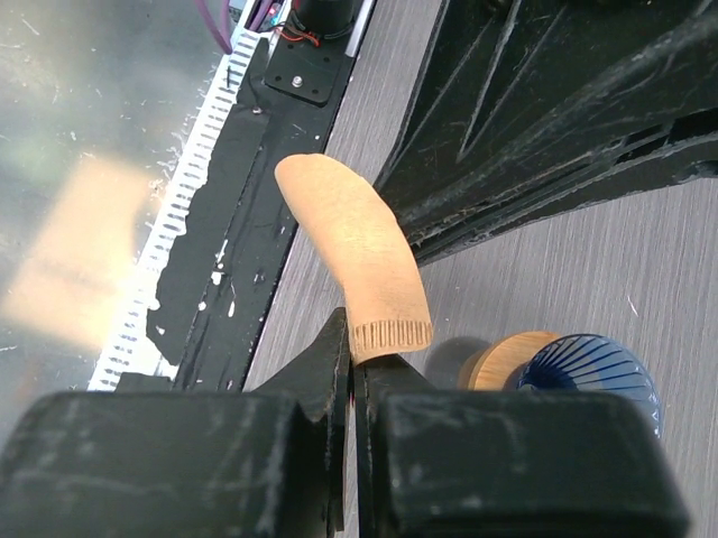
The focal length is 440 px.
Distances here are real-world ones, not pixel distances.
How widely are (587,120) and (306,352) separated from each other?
77 millimetres

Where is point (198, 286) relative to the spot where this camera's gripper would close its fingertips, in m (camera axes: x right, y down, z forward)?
(-0.152, -0.001, 0.268)

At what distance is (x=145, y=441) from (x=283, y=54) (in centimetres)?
49.6

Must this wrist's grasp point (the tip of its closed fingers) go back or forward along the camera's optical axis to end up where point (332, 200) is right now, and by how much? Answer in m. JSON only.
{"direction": "back", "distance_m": 0.027}

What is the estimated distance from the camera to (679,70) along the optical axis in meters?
0.07

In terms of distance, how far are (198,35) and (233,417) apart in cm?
51.8

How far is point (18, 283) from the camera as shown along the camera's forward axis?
395mm

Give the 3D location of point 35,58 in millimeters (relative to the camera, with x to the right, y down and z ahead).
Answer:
(-319, -206, 427)

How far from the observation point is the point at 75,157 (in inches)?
16.46

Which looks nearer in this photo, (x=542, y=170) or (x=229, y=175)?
(x=542, y=170)

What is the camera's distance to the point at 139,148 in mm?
428

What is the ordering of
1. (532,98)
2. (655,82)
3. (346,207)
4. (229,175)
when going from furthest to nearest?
(229,175), (346,207), (532,98), (655,82)

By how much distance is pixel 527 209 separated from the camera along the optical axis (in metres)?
0.11

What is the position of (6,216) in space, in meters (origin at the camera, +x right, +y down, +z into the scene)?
(-0.328, -0.048, 0.402)

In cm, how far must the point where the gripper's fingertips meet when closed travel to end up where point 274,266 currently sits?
29.5

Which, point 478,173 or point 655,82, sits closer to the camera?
point 655,82

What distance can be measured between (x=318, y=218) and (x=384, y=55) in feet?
1.40

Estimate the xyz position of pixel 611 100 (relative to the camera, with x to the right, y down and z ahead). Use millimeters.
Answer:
(46, -31, 80)

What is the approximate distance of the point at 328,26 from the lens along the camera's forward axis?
17.80 inches

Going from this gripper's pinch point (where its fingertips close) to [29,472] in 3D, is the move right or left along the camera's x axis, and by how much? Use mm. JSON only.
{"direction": "left", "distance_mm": 20}

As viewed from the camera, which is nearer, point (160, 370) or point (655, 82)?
point (655, 82)

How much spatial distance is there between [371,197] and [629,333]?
18.40 inches

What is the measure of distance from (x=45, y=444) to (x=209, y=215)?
0.42m

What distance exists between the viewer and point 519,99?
3.93 inches

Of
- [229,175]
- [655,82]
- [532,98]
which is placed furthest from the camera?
[229,175]

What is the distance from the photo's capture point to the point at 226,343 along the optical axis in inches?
16.30

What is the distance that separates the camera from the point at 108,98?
431 millimetres
